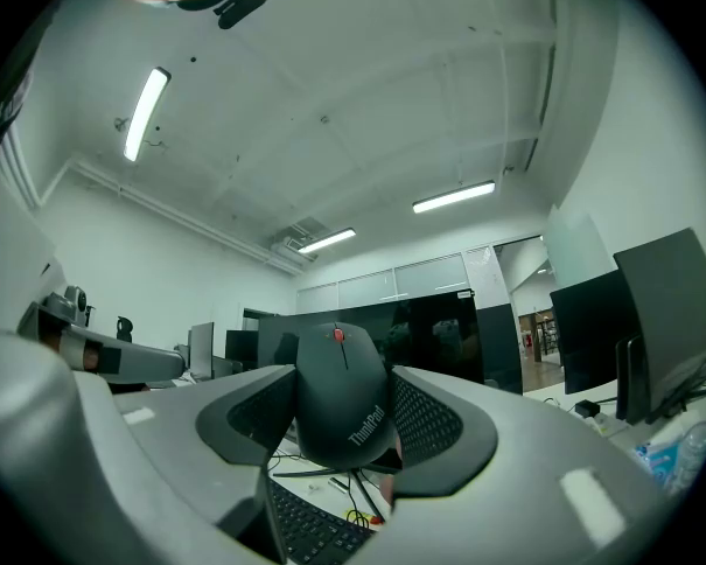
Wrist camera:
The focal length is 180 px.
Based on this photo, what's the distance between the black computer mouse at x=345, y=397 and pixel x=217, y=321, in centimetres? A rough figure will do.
328
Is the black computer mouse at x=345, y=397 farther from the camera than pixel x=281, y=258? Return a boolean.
False
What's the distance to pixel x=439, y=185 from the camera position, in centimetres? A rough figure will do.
264
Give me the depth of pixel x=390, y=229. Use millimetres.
3116
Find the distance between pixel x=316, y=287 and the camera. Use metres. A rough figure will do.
3.65
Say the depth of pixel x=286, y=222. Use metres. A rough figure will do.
3.20
